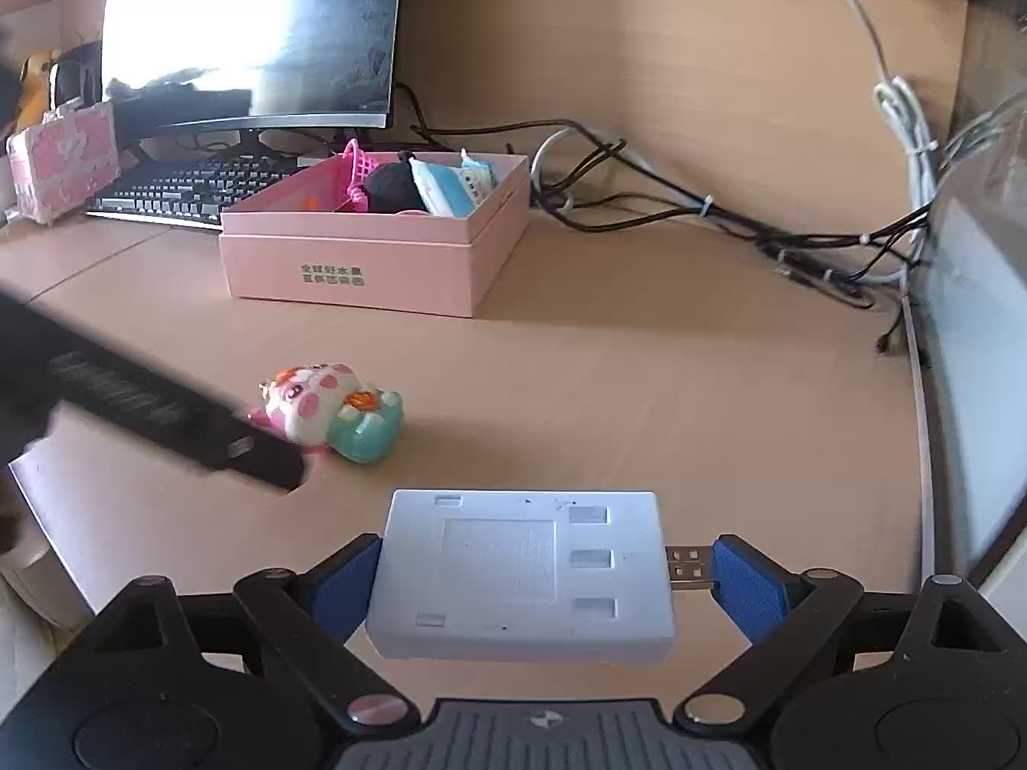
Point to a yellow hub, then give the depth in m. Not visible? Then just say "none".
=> none
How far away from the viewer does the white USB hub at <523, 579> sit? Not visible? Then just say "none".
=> It's roughly 0.124 m from the lens.
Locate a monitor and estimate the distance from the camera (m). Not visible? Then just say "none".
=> <255, 20>, 0.505 m
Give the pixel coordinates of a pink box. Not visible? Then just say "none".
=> <355, 273>
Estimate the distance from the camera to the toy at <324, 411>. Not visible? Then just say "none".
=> The camera is 0.238 m from the toy at <324, 411>.
